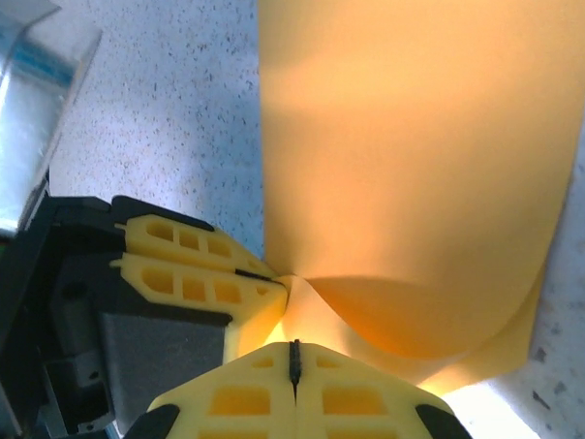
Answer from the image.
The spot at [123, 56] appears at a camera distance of 285 mm.
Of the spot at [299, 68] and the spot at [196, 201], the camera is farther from the spot at [196, 201].
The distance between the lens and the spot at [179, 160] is 218 mm.
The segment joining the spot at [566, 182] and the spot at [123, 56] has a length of 301 mm.
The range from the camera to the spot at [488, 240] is 91 mm.
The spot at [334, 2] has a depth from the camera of 125 mm.
